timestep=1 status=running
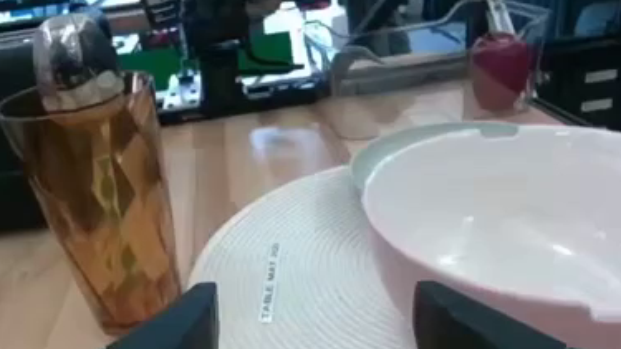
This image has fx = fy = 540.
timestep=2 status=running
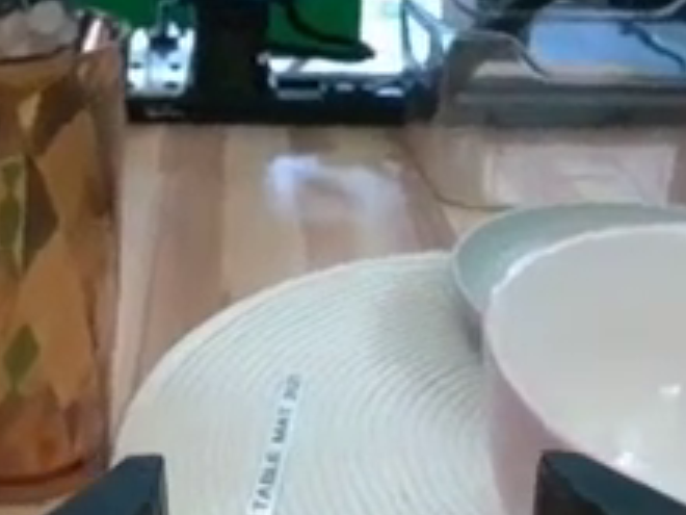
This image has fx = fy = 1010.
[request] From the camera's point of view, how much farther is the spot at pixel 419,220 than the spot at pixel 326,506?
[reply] It's 25.4cm deeper.
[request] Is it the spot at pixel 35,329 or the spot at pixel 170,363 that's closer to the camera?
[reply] Should be the spot at pixel 35,329.
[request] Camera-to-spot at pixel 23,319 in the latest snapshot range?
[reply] It's roughly 32.1cm from the lens.
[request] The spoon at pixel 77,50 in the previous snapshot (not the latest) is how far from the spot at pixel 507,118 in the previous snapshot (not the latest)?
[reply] They're about 51.7cm apart.
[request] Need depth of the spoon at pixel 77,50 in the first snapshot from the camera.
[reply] 27.3cm, roughly.
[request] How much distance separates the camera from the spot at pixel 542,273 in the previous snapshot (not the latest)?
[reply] Around 33.8cm.
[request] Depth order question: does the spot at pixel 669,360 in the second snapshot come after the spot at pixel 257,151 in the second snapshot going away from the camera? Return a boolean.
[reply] false
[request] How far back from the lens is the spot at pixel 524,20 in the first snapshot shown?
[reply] Maybe 70.1cm.
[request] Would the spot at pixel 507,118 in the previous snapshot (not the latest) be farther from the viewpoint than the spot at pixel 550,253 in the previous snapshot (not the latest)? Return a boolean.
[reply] true
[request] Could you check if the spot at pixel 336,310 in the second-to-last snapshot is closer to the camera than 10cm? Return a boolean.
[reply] false
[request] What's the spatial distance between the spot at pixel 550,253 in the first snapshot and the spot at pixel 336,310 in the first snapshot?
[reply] The distance is about 14.1cm.
